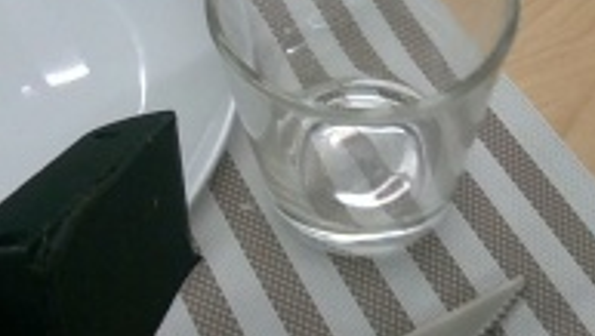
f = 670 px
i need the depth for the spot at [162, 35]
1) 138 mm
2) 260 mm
2
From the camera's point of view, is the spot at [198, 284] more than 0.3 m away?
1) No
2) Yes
1
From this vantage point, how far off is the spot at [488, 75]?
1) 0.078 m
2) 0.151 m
2
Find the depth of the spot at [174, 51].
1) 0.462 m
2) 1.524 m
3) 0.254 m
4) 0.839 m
3
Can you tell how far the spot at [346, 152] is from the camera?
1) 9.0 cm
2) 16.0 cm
2
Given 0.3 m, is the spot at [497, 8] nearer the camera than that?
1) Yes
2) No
1
